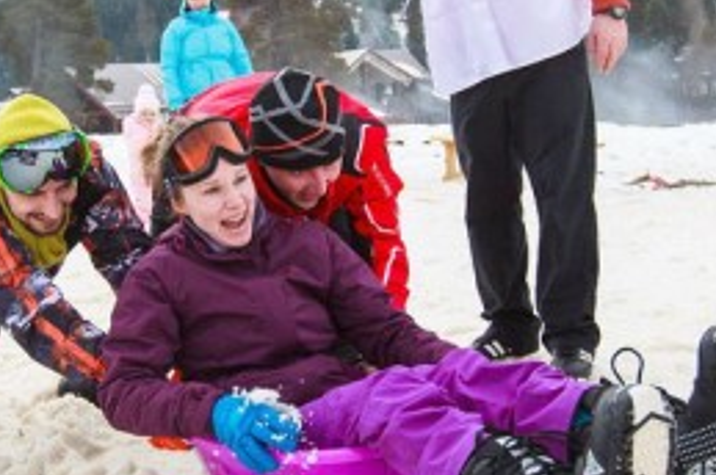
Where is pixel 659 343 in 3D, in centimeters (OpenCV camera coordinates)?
(114, 40, 401)

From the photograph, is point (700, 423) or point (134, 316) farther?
point (134, 316)

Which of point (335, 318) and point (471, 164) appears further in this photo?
point (471, 164)

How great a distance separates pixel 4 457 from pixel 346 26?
145 ft

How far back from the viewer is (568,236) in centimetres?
338

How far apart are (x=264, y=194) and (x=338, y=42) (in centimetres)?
4405

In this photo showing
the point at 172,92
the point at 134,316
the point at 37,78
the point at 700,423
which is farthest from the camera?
the point at 37,78

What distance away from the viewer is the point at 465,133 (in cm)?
357

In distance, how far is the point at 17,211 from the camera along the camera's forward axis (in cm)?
290

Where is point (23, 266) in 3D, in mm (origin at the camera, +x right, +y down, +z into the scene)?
(-859, 71, 2811)

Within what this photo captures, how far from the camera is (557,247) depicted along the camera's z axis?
340cm

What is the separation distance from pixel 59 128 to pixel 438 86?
142cm

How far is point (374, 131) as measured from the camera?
310 cm

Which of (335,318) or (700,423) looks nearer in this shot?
(700,423)

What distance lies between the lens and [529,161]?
345 centimetres

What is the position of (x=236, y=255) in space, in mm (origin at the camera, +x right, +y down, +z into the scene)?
(-288, 40, 2566)

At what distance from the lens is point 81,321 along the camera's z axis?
2.69 metres

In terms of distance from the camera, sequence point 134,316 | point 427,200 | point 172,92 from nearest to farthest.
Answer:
point 134,316
point 172,92
point 427,200

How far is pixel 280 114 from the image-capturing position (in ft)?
9.11

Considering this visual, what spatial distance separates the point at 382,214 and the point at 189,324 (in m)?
0.80

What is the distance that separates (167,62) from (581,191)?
4.25m

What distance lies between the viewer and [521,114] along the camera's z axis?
3.47m

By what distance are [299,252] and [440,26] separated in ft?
3.95
